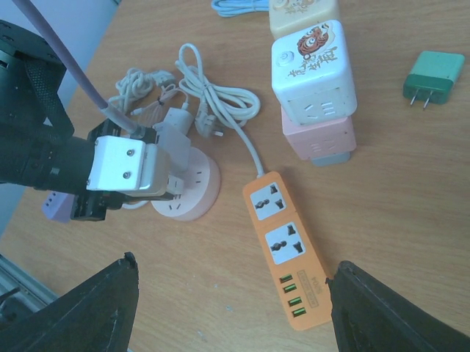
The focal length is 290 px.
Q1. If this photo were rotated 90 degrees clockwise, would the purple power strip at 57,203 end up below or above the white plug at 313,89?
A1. Above.

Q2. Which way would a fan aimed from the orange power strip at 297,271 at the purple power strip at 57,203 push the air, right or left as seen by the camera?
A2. Left.

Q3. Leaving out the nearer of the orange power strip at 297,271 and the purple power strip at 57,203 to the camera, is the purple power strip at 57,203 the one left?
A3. Yes.

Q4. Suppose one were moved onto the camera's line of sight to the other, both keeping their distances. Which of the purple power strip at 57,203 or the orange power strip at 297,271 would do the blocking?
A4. The orange power strip.

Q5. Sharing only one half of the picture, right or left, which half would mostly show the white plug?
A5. Right.

